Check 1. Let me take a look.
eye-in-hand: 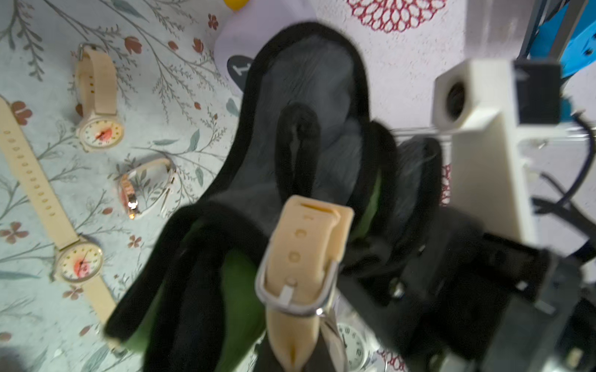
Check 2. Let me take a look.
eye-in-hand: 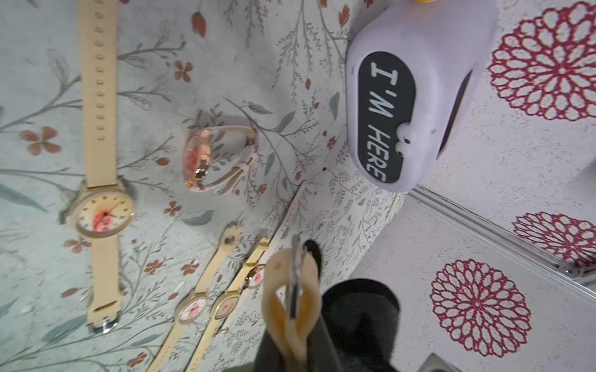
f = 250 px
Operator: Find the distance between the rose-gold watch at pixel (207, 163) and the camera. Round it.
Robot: Maybe 6 in.
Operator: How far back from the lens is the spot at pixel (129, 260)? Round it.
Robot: The camera is 7 in from the spot at pixel (129, 260).
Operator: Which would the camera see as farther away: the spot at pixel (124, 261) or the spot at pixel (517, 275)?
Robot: Probably the spot at pixel (517, 275).
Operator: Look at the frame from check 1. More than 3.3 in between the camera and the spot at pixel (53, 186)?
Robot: yes
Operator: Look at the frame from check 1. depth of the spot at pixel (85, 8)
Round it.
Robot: 8 in or so.
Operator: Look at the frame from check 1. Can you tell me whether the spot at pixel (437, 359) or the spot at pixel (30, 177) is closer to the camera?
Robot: It's the spot at pixel (437, 359).
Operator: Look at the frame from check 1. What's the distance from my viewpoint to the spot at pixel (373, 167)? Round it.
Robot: 4 in or so.
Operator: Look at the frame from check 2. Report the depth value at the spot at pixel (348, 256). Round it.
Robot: Its depth is about 24 in.
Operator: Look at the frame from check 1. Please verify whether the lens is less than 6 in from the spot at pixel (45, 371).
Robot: no
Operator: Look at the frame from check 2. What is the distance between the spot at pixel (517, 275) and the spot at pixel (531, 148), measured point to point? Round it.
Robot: About 14 in apart.
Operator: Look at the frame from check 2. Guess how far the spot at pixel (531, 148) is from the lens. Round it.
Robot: 17 in, roughly.
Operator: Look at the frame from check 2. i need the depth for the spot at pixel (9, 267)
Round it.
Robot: Somewhere near 5 in.
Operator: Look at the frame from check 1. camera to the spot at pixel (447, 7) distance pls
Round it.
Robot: The spot at pixel (447, 7) sits about 16 in away.
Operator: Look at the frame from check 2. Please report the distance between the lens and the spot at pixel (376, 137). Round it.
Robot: I'd estimate 11 in.
